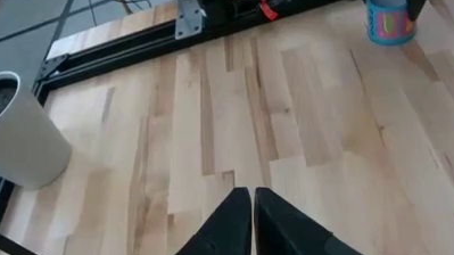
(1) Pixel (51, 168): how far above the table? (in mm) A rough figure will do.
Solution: 21
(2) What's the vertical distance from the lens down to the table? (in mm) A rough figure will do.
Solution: 370
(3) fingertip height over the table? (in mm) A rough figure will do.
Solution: 275
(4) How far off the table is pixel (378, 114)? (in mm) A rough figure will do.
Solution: 0
